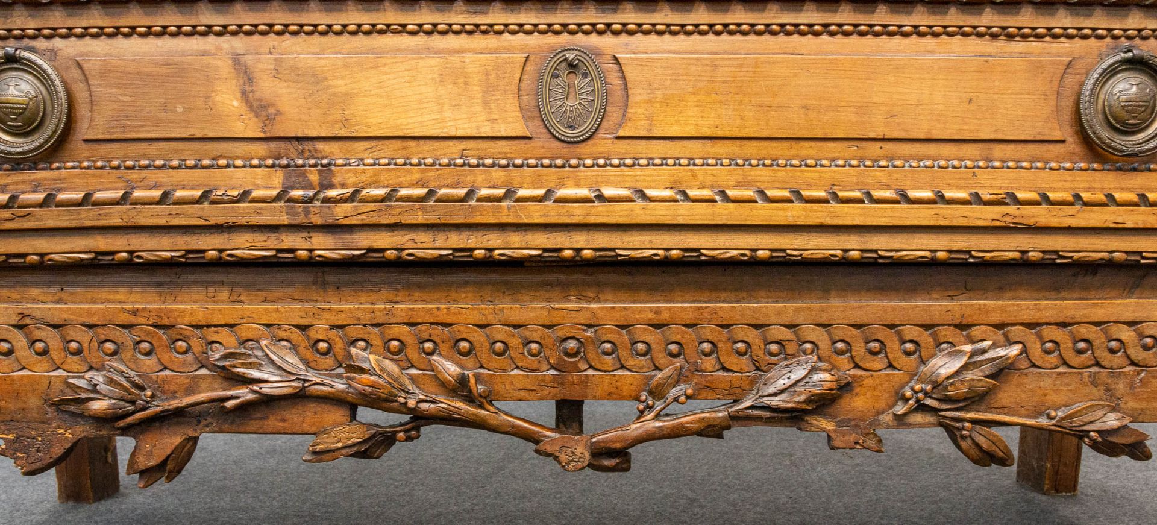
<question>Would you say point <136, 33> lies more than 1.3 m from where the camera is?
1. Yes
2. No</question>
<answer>2</answer>
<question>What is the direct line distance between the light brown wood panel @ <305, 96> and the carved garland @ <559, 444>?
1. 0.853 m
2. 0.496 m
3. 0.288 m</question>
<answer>3</answer>
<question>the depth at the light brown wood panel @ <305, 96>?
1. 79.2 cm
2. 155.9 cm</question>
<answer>1</answer>
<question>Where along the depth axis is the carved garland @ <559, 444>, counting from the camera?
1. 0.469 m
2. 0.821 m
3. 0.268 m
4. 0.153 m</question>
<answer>2</answer>
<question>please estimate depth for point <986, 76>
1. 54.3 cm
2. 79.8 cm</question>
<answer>2</answer>
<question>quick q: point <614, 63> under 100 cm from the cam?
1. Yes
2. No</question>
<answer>1</answer>
